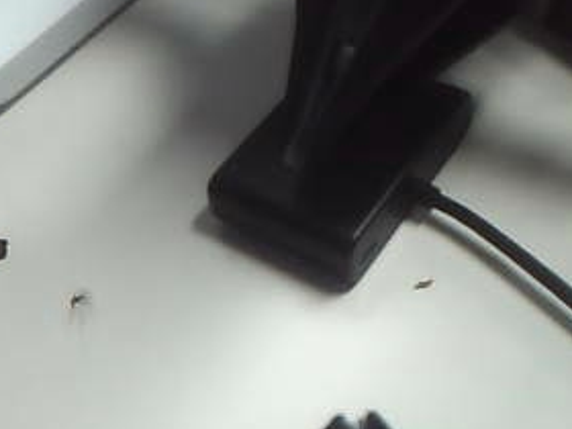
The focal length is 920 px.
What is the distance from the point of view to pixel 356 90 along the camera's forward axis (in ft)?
0.79

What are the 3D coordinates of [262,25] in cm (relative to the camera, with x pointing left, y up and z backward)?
(0.9, 7.0, -34.5)

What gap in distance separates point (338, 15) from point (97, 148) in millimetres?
117

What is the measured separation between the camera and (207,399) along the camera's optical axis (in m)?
0.25

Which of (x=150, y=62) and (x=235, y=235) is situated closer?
(x=235, y=235)

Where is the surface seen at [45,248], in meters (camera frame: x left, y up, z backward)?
(0.074, -0.010, -0.295)

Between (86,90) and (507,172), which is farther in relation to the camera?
(86,90)

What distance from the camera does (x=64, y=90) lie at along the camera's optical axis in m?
0.34

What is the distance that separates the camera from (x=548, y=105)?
0.970ft

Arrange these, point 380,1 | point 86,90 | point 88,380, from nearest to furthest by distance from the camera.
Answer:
point 380,1 → point 88,380 → point 86,90

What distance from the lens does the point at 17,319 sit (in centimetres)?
28.0

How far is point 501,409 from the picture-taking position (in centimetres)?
23.5

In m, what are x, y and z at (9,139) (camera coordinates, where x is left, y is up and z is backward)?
(0.095, 0.026, -0.327)

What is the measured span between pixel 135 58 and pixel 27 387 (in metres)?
0.13

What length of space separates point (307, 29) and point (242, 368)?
9.4cm

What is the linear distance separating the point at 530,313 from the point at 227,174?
0.10 metres

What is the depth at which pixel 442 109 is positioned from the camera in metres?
0.27

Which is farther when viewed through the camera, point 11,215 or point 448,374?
point 11,215

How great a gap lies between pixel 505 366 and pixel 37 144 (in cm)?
17.7

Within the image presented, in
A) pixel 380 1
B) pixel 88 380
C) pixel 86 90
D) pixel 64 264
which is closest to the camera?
pixel 380 1

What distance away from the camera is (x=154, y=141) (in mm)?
316

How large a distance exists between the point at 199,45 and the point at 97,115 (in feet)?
0.15

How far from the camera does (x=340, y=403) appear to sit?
0.804ft
